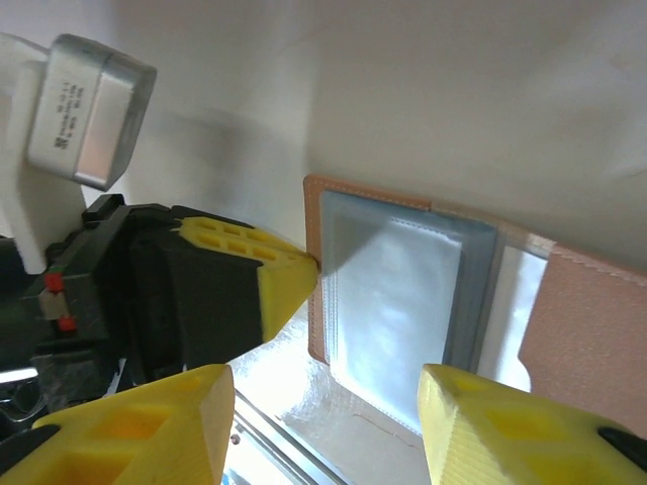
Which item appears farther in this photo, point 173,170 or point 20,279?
point 173,170

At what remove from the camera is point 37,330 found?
0.400 feet

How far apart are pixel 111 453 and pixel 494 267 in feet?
0.368

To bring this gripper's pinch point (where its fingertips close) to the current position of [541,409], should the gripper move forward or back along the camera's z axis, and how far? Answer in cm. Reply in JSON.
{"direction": "back", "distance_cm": 2.5}

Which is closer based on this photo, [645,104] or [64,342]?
[645,104]

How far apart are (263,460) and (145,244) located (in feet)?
0.887

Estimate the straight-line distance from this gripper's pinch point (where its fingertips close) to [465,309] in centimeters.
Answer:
6.4

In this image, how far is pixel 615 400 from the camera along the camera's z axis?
0.115 meters

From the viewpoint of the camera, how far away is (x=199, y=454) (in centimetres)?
7.1

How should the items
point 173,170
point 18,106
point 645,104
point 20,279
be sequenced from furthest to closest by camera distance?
point 173,170, point 20,279, point 18,106, point 645,104

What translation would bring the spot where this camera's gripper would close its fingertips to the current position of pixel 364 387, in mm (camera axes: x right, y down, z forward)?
(18, 33, 89)

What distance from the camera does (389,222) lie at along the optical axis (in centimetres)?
14.2

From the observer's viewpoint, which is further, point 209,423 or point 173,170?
point 173,170

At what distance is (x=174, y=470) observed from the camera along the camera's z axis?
0.198 feet

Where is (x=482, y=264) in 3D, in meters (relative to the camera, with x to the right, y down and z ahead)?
(0.052, 0.007, 0.127)

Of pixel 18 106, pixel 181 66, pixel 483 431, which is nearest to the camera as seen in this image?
pixel 483 431

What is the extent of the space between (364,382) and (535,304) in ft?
0.290

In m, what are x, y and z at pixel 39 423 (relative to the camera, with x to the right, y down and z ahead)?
(-0.046, 0.030, 0.065)

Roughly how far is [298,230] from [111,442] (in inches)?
5.71

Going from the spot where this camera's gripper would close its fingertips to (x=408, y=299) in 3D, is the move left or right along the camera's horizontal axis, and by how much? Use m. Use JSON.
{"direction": "right", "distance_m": 0.031}

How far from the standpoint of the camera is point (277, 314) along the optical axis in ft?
0.534

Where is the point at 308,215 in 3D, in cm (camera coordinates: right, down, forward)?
(-0.6, -1.2, 18.3)

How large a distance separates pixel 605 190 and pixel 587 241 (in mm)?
16

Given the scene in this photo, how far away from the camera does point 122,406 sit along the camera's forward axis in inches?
2.77

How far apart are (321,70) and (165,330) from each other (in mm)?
118

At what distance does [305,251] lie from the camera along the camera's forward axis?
0.655ft

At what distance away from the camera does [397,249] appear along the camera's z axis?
14.3cm
